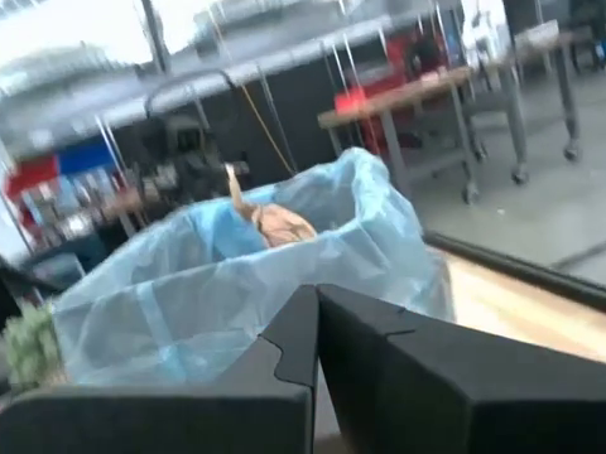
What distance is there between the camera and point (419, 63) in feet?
14.308

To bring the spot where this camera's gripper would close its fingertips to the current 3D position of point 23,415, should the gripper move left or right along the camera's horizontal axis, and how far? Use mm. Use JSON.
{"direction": "left", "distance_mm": 28}

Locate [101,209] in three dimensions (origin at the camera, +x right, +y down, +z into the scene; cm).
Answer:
(-134.2, -11.3, 263.5)

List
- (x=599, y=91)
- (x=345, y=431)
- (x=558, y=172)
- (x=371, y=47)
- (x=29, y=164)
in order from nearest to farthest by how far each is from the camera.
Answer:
(x=345, y=431) → (x=558, y=172) → (x=29, y=164) → (x=371, y=47) → (x=599, y=91)

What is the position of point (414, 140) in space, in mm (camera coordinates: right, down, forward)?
(1128, -879, 4254)

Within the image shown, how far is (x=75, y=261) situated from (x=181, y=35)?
8.905 feet

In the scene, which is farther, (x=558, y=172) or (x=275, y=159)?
(x=275, y=159)

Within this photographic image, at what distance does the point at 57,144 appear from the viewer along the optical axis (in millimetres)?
3978

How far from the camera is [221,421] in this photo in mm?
35

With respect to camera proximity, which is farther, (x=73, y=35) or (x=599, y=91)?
(x=599, y=91)

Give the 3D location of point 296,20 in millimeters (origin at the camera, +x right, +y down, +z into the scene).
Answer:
(-80, -2174, 4315)

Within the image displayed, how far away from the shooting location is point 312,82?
4515 millimetres

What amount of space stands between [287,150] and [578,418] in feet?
15.336

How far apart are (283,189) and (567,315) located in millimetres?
330

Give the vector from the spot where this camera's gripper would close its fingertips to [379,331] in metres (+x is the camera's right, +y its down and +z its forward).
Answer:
(0.010, -0.001, -0.036)

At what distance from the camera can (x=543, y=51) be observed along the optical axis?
3.425m

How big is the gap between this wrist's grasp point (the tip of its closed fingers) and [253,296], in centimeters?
9.0

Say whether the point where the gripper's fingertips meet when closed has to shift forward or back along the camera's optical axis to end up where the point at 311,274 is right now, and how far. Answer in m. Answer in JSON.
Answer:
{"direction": "forward", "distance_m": 0.071}

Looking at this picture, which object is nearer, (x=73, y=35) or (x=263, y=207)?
(x=263, y=207)

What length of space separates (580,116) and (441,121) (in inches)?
72.81

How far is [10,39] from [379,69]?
3737mm

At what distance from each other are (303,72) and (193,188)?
13.903ft

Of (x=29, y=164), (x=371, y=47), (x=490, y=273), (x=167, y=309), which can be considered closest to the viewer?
(x=167, y=309)

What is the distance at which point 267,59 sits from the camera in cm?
433.1

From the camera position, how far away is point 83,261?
2514mm

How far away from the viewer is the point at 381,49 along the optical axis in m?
4.612

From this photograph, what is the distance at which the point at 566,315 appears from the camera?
44.6 cm
